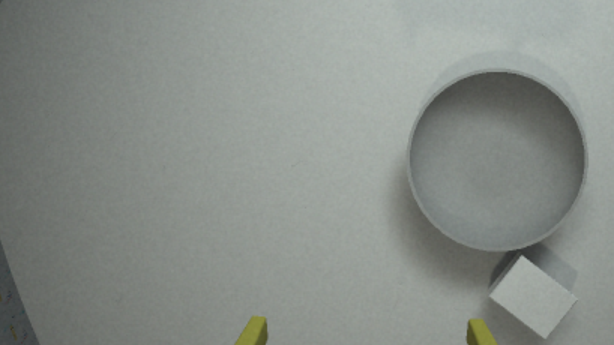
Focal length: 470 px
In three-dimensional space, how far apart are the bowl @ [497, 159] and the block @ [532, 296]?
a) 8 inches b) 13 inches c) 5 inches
c
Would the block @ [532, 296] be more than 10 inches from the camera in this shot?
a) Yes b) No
a
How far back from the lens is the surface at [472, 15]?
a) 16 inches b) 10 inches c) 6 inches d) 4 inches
a
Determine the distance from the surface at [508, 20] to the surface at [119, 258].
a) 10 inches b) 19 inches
b
